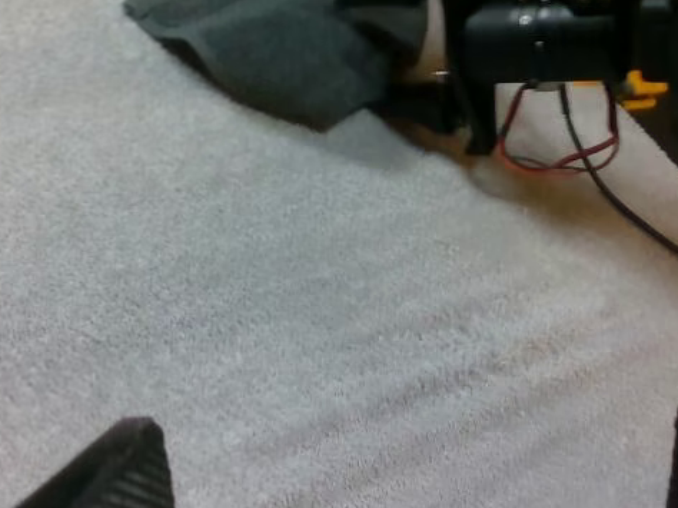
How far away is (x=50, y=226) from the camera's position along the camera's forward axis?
46.6cm

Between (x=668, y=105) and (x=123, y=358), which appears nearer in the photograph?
(x=123, y=358)

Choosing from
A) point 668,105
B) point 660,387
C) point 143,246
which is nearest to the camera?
point 143,246

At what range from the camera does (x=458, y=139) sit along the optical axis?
2.112 feet

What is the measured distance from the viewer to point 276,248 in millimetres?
512

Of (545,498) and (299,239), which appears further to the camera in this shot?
(299,239)

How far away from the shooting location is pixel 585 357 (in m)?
0.546

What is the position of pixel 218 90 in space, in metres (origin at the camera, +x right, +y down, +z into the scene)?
(-0.079, -0.108, 0.581)

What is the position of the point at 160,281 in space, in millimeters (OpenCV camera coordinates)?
(-94, 14, 468)

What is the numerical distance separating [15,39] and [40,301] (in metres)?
0.194

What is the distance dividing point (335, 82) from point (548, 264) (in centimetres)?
19.0

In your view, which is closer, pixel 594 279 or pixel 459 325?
pixel 459 325

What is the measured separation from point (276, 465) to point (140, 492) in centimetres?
34.1

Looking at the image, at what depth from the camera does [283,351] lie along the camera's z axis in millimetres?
467

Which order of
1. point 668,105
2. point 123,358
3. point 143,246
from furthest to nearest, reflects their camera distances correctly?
point 668,105, point 143,246, point 123,358

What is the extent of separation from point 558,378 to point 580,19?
212mm

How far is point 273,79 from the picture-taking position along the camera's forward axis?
0.565 m

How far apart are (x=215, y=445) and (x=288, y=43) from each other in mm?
277

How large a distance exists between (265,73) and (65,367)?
0.237m

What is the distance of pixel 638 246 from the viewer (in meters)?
0.639

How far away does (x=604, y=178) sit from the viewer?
68.2cm

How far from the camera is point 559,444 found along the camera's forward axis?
19.44 inches

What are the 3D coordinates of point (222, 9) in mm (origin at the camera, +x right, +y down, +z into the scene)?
(-79, -167, 604)
